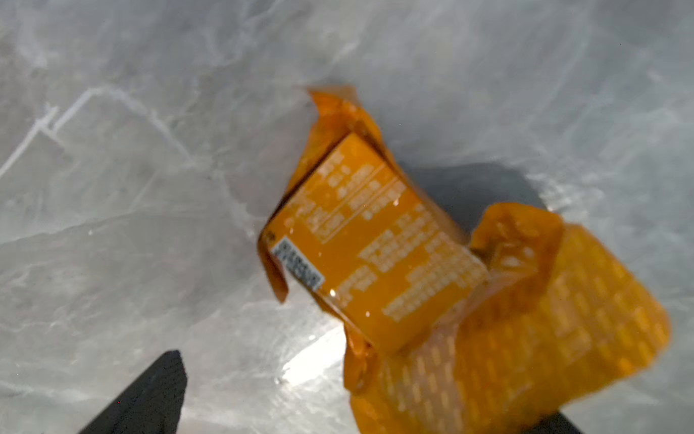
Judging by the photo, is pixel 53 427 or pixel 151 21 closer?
pixel 151 21

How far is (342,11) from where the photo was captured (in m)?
0.07

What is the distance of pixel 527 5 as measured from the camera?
71 mm

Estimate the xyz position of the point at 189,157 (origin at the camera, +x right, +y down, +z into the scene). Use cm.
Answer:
(-4.4, -1.6, 9.1)

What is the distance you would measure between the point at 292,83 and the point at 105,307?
95mm

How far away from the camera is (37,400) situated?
0.439ft

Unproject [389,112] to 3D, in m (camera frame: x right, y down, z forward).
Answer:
(0.010, -0.024, 0.082)

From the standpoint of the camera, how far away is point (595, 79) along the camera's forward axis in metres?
0.07

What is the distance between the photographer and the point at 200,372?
0.12 m

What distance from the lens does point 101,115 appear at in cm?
9.0

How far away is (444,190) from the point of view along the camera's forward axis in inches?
3.43

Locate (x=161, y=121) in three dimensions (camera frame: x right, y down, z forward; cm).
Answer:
(-5.1, -2.5, 8.8)

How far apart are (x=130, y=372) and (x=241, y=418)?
4.2cm

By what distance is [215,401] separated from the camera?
12.2cm

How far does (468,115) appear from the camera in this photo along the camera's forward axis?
0.08m

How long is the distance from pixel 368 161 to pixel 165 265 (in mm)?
72

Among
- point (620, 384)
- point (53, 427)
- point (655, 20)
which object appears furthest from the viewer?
point (53, 427)

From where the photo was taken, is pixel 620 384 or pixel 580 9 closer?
pixel 580 9

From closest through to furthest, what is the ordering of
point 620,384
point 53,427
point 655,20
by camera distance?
point 655,20, point 620,384, point 53,427

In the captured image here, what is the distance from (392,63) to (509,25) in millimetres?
26

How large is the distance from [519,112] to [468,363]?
52mm

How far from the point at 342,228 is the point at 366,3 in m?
0.05

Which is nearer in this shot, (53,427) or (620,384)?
(620,384)
